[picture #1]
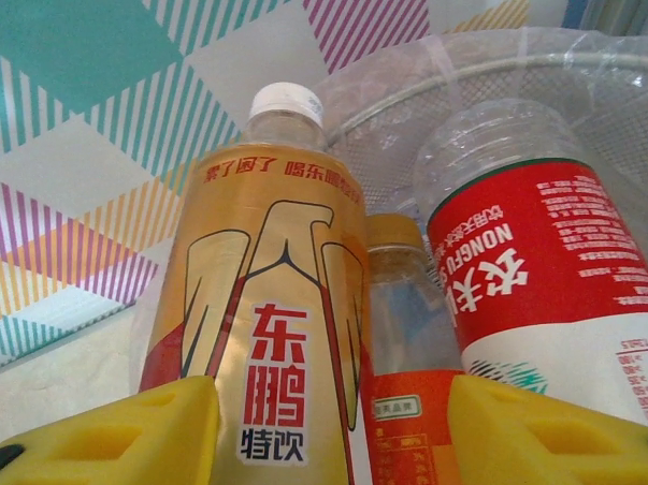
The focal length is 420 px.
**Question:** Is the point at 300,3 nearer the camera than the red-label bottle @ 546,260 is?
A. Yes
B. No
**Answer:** B.

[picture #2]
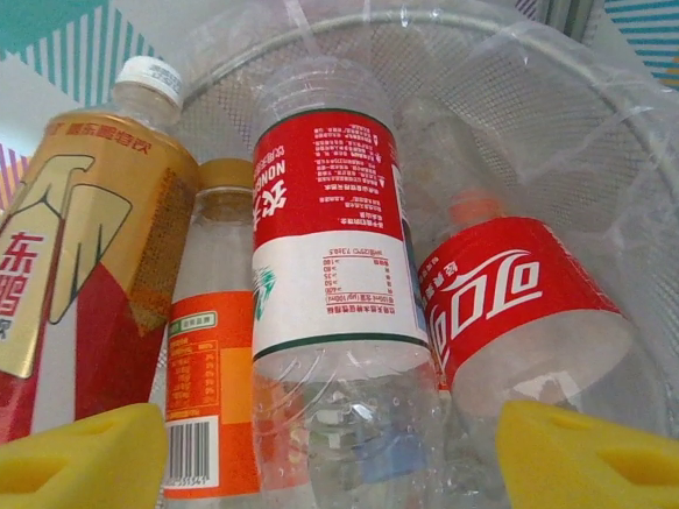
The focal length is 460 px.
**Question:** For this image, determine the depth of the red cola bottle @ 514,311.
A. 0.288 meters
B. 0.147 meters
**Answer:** B.

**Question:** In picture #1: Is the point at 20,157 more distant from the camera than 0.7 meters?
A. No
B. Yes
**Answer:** A.

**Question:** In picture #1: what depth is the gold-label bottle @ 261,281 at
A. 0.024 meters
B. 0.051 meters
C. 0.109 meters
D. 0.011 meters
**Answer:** C.

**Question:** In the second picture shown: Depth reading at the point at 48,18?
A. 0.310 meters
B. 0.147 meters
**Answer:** A.

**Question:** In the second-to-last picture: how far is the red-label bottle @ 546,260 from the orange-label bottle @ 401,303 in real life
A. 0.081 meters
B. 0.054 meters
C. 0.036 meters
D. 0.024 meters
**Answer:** B.

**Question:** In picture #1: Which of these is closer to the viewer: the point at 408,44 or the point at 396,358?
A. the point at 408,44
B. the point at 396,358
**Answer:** B.

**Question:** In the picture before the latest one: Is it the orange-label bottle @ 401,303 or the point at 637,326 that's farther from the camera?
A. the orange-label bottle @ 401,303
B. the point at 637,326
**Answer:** A.

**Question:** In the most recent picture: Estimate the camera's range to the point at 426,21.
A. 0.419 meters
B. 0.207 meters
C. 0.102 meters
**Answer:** B.

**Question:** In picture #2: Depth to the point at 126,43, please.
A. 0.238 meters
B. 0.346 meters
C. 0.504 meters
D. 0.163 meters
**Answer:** B.

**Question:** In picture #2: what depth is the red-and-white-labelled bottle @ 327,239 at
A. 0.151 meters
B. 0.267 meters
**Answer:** A.

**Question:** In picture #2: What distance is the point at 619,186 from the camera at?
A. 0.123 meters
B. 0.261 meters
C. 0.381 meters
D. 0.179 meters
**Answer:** D.

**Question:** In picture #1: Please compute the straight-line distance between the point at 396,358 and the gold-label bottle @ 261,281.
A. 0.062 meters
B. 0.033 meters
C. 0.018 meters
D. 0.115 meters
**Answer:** A.

